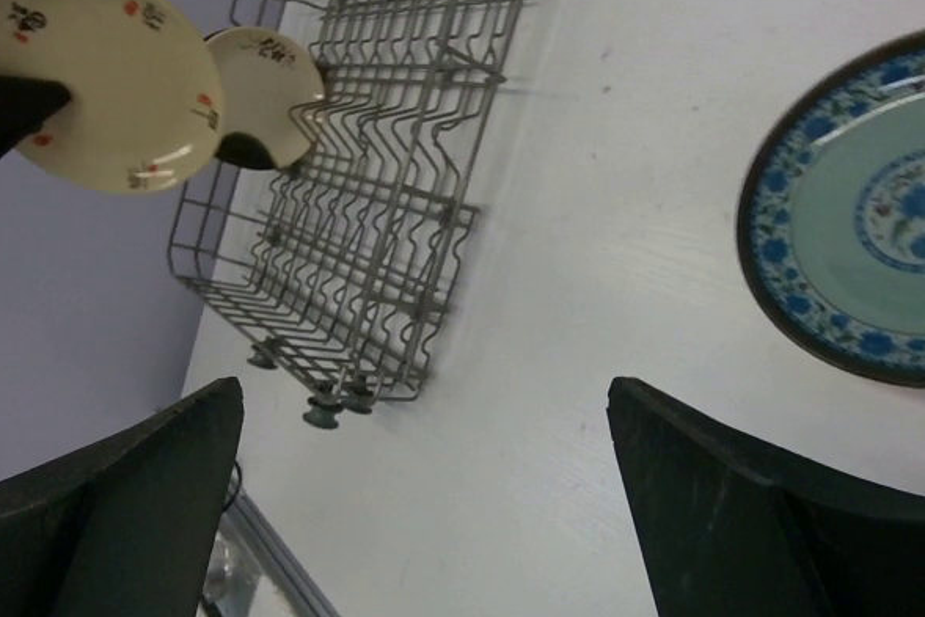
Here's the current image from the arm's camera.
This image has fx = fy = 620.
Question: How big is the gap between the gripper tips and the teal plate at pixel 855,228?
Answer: 9.1 inches.

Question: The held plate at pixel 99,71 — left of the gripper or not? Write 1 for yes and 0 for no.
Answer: 1

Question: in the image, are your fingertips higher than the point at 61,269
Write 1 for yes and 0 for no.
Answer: 0.

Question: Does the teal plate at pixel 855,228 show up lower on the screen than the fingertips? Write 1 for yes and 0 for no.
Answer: 0.

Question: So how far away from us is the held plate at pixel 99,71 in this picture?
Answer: 15.5 inches.

